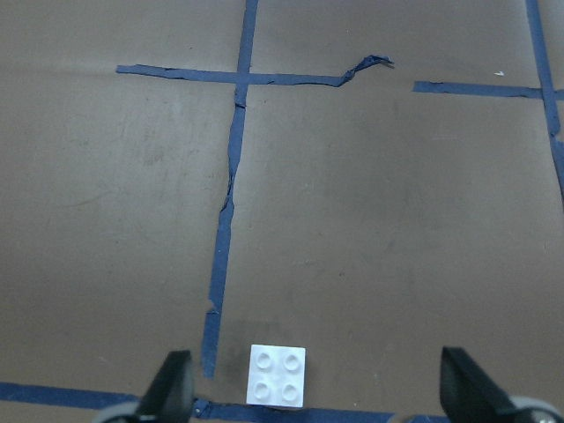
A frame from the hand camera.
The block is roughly 3.1 centimetres across.
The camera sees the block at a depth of 23.2 centimetres.
